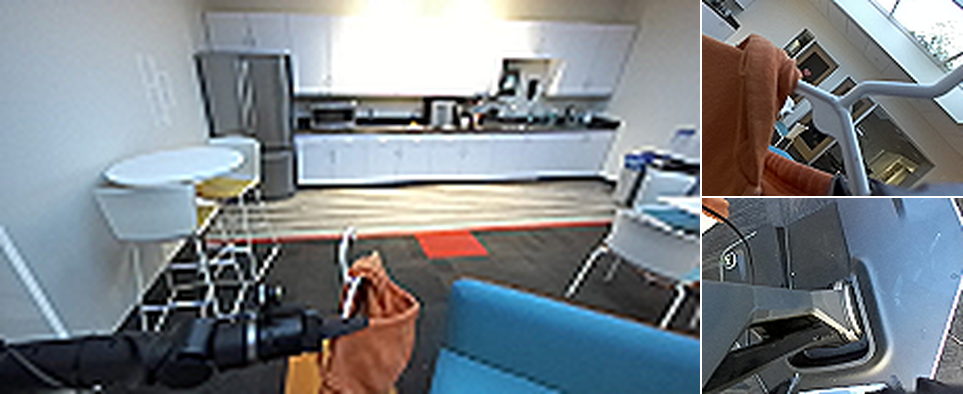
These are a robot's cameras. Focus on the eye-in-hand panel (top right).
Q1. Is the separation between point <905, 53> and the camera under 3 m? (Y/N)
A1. N.

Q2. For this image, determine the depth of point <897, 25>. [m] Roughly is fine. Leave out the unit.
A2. 3.63

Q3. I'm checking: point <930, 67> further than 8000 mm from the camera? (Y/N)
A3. N.

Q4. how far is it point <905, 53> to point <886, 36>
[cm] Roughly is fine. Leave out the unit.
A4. 46

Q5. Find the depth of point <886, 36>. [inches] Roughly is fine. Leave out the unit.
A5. 142

